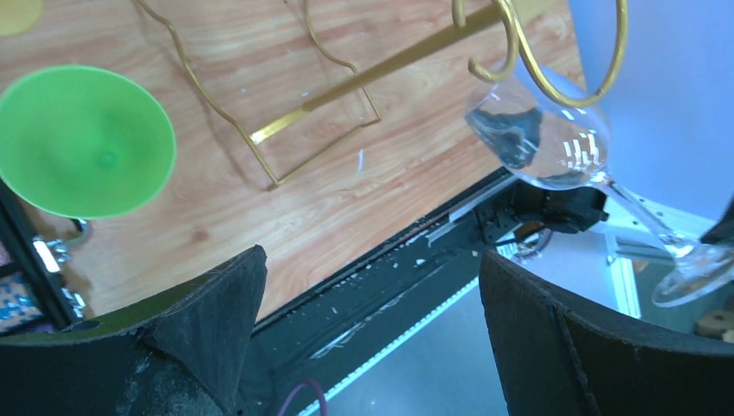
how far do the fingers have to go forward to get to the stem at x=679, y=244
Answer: I'd say 0.046 m.
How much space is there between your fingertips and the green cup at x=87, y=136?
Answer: I estimate 0.250 m.
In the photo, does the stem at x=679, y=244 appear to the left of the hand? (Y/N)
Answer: N.
